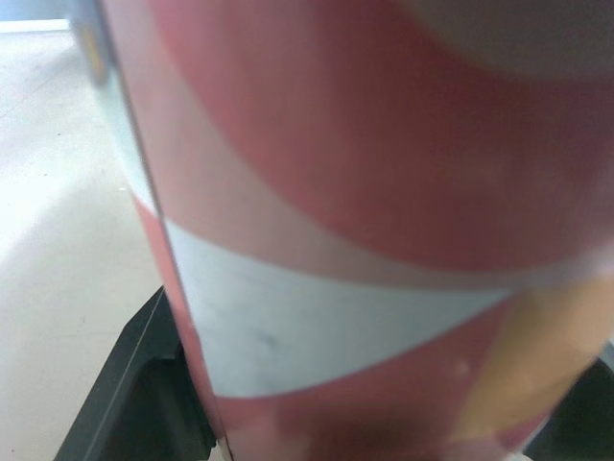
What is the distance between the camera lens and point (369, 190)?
51mm

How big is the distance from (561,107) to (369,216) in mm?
28

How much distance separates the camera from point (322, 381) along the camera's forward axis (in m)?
0.062

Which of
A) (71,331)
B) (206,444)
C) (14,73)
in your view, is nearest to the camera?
(206,444)

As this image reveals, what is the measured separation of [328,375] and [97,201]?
0.150m

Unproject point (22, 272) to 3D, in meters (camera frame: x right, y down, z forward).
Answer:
(-0.102, 0.016, 0.133)

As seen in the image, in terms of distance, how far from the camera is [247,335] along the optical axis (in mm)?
61

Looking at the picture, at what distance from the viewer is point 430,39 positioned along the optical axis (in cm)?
4.4

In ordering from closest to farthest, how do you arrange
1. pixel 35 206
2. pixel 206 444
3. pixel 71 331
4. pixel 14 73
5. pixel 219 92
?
pixel 219 92, pixel 206 444, pixel 71 331, pixel 35 206, pixel 14 73

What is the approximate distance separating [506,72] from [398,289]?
3.2 centimetres

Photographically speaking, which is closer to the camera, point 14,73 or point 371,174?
point 371,174

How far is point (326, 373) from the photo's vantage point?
0.200 feet

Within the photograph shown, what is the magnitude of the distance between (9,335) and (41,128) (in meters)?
0.164

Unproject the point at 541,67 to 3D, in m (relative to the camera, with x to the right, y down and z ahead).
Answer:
(0.029, -0.020, 0.046)

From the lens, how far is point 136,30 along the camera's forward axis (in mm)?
50

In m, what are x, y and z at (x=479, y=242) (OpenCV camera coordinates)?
(0.025, 0.002, 0.055)

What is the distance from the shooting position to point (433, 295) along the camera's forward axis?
57 mm

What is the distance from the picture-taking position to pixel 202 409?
0.073m

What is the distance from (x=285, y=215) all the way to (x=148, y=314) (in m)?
0.038

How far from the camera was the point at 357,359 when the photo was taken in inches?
2.34

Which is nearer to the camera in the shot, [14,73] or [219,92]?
[219,92]

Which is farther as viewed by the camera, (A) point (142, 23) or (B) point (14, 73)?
(B) point (14, 73)
